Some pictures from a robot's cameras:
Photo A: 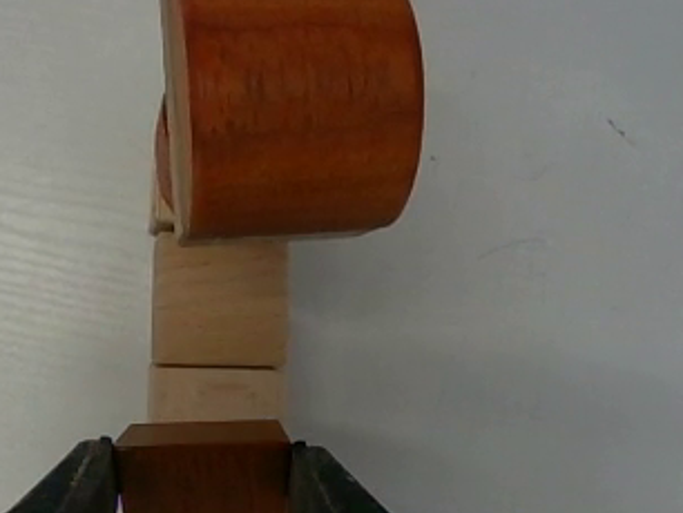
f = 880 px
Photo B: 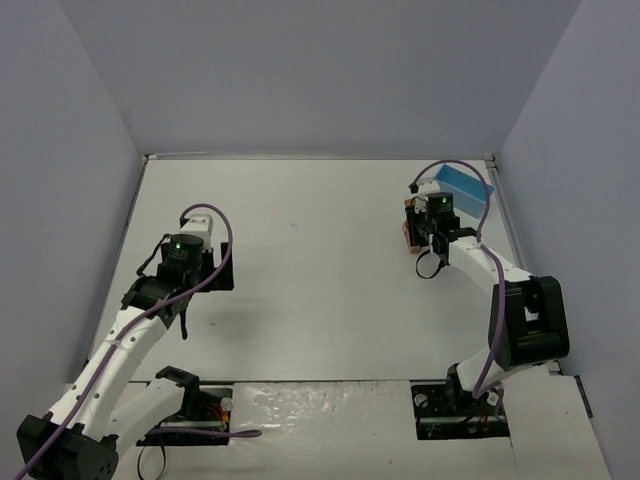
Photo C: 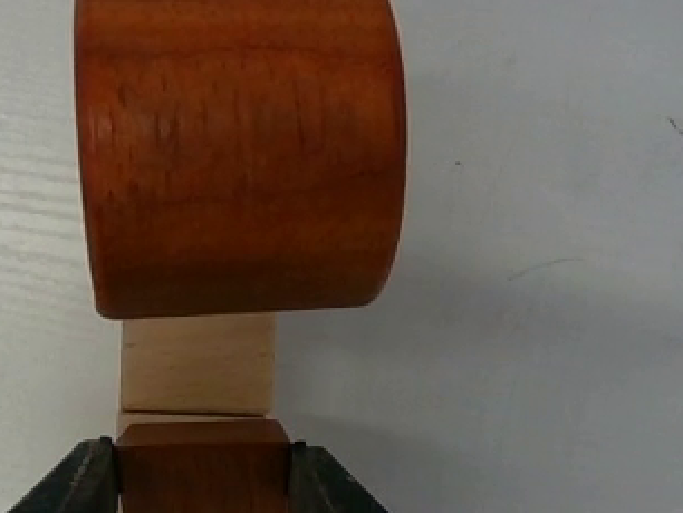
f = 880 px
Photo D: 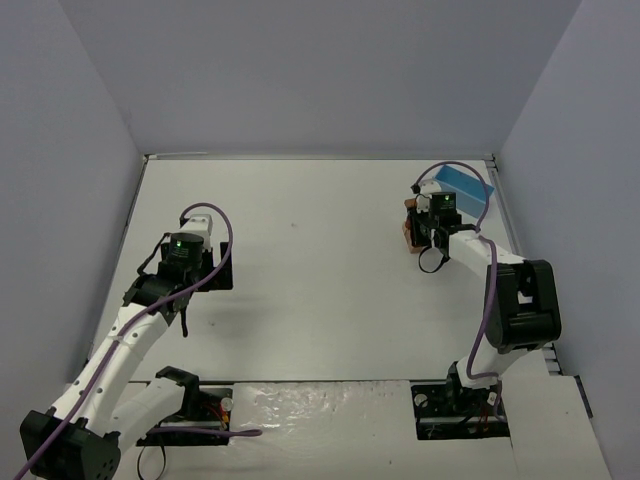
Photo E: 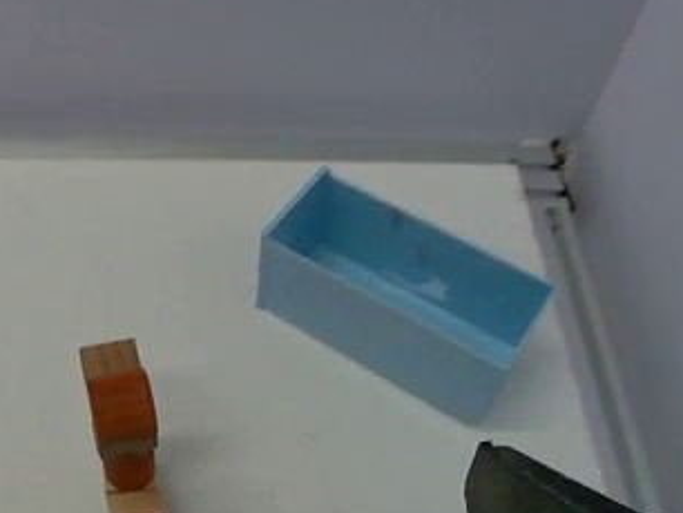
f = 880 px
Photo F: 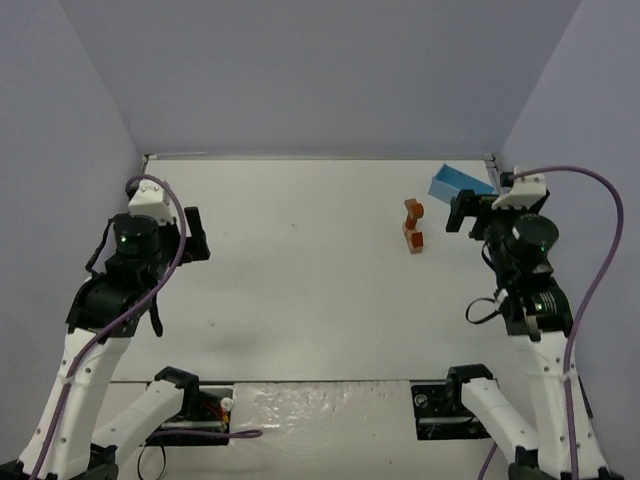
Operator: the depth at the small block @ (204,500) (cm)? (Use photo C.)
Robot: 15.0 cm
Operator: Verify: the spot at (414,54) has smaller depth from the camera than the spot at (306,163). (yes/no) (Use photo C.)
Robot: no
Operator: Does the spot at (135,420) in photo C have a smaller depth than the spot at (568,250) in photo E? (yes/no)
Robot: yes
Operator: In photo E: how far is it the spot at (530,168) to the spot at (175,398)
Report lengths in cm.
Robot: 36.5 cm
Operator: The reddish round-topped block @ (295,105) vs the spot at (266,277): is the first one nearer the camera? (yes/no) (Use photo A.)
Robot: yes
